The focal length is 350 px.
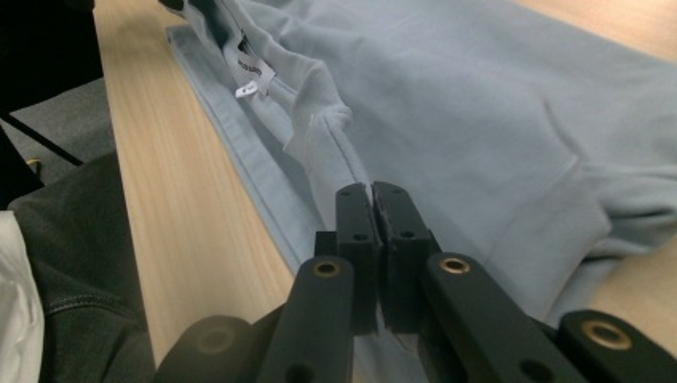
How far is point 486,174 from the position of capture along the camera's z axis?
14.9 cm

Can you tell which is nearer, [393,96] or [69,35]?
[393,96]

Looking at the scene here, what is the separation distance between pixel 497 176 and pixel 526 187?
1.4 cm

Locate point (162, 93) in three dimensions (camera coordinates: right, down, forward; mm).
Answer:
(-134, -75, 264)

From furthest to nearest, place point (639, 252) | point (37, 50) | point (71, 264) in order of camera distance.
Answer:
point (37, 50)
point (71, 264)
point (639, 252)

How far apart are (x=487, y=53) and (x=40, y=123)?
1988mm

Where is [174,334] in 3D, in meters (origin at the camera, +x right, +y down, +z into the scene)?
(-0.068, 0.059, 0.143)

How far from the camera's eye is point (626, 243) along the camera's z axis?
0.387 feet

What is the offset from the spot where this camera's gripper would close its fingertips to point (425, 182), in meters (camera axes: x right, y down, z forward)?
(0.033, -0.010, 0.052)

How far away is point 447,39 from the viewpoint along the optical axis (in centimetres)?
24.2

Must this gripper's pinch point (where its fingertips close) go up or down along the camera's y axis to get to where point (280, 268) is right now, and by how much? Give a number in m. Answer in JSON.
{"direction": "down", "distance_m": 0.028}

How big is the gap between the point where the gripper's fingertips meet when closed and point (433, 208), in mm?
54

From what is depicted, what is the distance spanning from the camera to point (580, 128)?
17.0 cm

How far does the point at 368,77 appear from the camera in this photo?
0.203 m

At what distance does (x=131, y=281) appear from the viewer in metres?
0.286

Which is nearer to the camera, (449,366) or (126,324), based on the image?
(449,366)

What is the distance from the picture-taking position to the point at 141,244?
0.175 m

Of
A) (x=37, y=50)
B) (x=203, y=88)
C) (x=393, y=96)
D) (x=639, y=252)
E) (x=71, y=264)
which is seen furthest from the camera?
(x=37, y=50)

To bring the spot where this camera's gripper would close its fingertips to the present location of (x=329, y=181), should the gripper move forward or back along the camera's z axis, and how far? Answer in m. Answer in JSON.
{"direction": "forward", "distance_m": 0.036}

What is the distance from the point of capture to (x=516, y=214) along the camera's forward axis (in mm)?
128

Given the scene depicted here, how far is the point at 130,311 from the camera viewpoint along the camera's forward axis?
273mm

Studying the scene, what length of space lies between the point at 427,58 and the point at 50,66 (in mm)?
1636

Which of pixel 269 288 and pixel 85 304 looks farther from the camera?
pixel 85 304

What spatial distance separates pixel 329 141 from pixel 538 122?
96 mm

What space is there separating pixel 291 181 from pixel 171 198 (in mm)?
69

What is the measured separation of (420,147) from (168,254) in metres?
0.135

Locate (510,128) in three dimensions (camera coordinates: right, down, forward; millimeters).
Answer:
(79, -29, 159)
